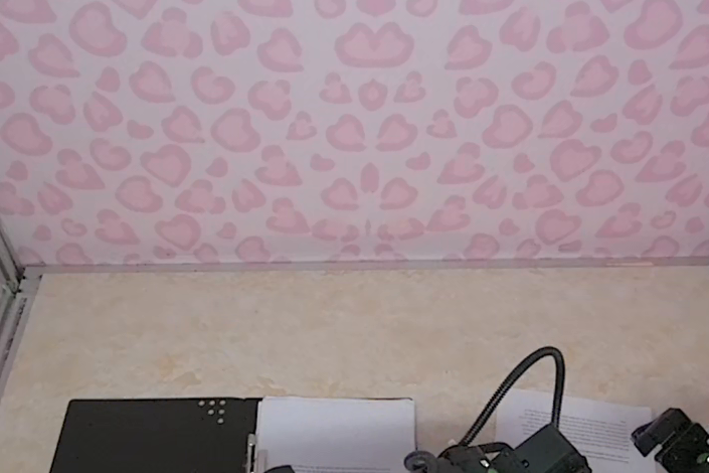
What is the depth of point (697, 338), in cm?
113.9
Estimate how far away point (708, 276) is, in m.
1.23
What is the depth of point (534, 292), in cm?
120.3
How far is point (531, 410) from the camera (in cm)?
105.0
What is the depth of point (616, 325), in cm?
115.6
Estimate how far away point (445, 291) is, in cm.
120.6
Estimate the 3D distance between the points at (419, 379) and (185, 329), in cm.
36.8
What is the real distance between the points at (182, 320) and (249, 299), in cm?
11.1
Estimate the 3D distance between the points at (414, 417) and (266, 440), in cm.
20.6
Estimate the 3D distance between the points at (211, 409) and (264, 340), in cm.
14.3
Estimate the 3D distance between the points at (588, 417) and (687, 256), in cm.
40.4
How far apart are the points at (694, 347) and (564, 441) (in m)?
0.52
